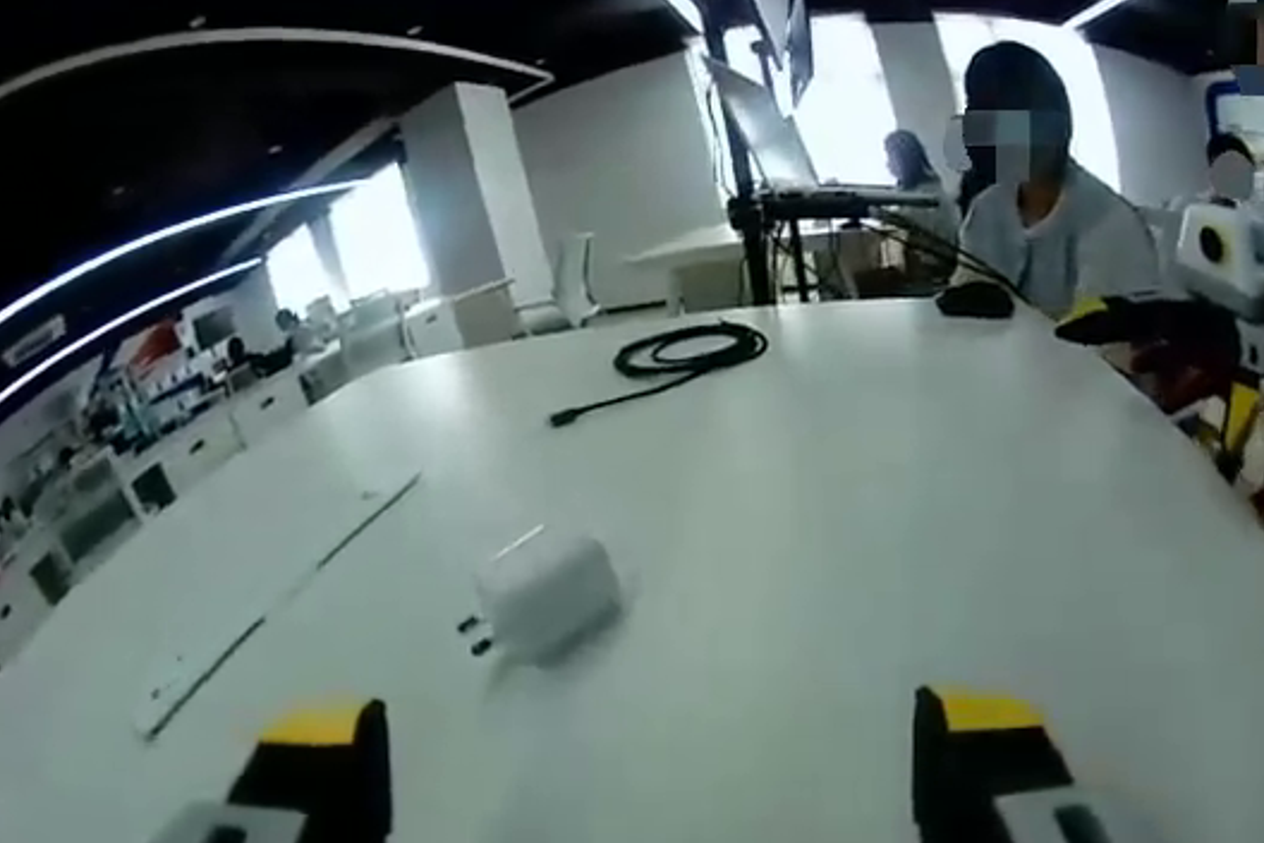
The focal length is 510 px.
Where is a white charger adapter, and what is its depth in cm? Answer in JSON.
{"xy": [549, 590], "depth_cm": 18.2}
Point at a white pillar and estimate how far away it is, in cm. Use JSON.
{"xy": [470, 192], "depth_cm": 359.1}
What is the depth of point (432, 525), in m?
0.310
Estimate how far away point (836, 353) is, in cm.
43.4
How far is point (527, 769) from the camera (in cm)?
14.4
